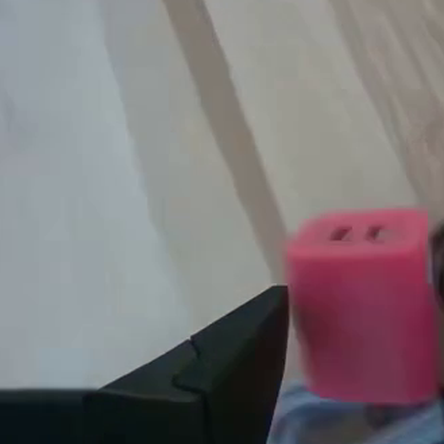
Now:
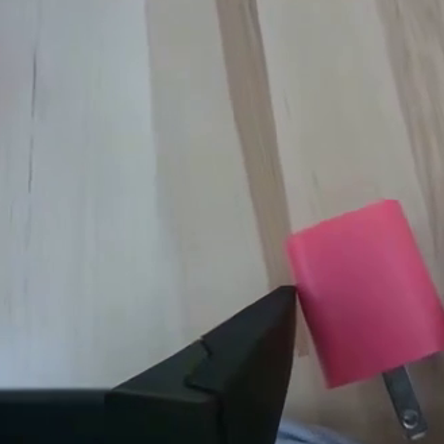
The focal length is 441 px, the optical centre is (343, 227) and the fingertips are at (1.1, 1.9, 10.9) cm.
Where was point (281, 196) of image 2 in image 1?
[267, 186]
